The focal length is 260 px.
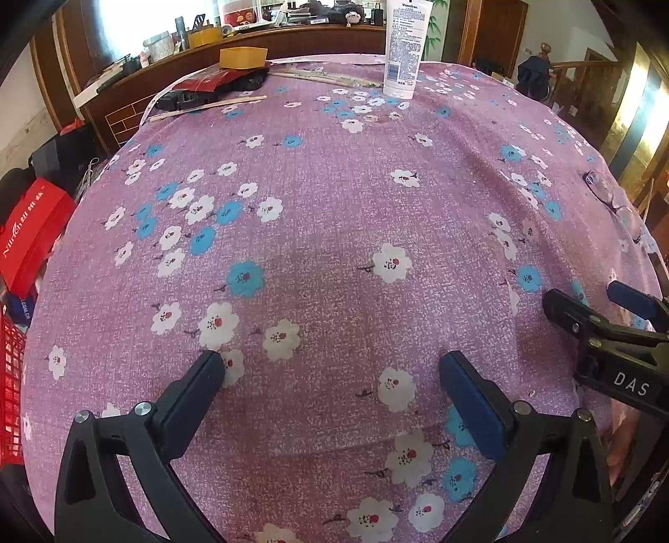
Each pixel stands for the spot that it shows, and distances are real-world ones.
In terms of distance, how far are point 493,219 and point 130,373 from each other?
10.17 inches

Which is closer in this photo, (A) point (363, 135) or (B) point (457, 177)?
(B) point (457, 177)

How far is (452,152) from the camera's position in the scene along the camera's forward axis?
0.206 m

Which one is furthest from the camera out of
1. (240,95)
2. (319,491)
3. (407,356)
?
(240,95)

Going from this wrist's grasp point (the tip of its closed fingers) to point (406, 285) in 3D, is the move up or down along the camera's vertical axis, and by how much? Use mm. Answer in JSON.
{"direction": "up", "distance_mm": 31}

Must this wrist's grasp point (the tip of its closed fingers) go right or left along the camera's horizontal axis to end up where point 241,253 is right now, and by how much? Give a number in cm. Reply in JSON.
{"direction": "left", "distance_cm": 5.4}

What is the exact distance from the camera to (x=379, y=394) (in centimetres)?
10.5

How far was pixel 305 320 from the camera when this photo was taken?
12.3 centimetres

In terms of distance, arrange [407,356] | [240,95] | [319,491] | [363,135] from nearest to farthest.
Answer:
[319,491], [407,356], [363,135], [240,95]

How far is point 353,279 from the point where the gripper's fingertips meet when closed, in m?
0.036

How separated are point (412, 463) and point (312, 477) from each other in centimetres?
4.4

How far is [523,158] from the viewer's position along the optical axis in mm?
208

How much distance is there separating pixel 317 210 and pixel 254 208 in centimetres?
4.3

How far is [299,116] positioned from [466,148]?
0.180 m

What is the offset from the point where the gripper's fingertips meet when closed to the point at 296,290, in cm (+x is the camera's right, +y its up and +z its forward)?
(-1.8, 2.8, 0.1)

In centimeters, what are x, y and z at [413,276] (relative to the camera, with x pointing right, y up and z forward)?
(4.4, 0.1, 13.5)

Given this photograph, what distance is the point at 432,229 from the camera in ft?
0.502

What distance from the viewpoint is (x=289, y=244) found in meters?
0.146

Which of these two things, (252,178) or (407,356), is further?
(252,178)

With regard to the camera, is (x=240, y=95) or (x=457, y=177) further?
(x=240, y=95)

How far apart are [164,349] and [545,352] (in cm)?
21.6

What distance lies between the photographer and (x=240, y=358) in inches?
4.43

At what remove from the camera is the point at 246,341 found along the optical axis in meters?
0.117

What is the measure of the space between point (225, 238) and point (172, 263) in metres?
0.040

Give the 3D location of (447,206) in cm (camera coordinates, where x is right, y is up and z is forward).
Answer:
(8.1, 5.1, 16.5)

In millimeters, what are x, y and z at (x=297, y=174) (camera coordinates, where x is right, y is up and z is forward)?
(-27, 78, 181)

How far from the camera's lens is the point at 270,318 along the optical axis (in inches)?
4.86
